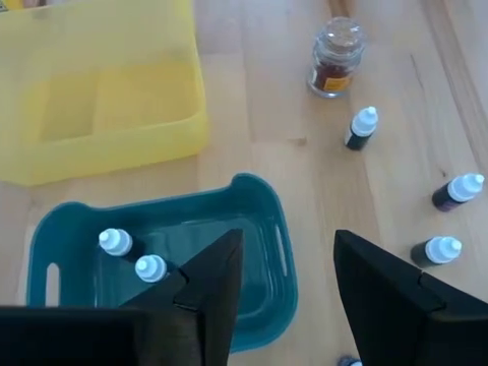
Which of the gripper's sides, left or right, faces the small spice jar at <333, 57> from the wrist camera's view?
right
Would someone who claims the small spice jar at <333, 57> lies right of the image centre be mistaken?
no
